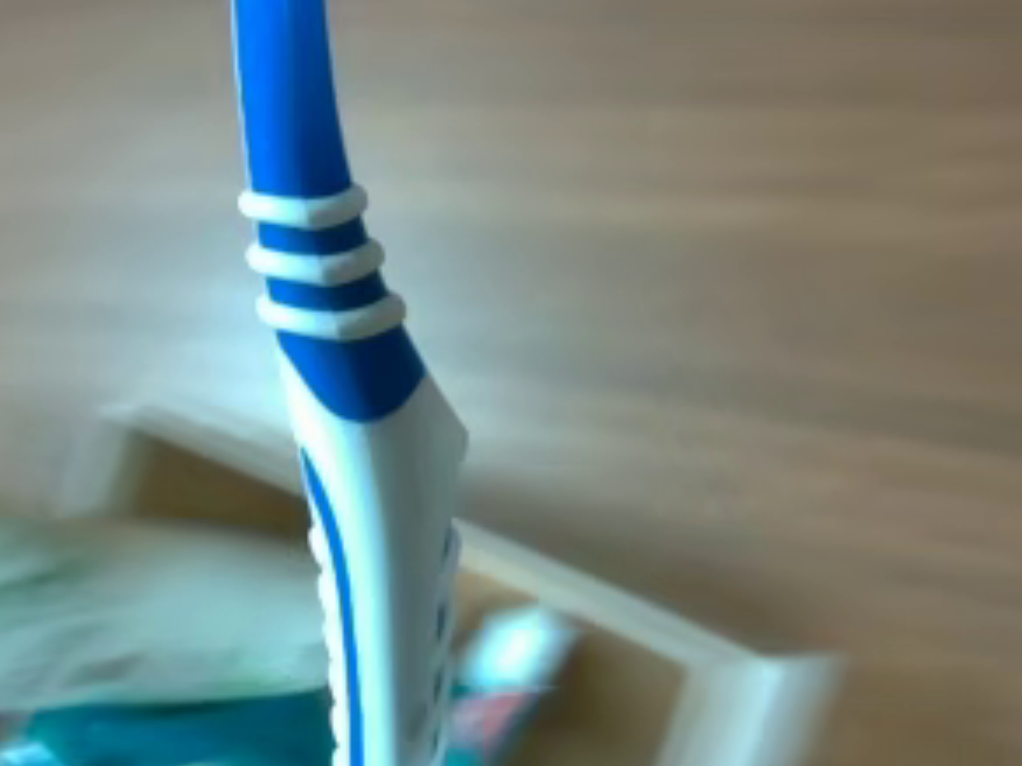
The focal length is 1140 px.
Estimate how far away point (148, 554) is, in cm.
26.0
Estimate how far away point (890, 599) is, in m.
0.311
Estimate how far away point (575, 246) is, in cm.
36.7
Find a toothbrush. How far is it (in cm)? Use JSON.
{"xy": [369, 410], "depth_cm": 8.3}
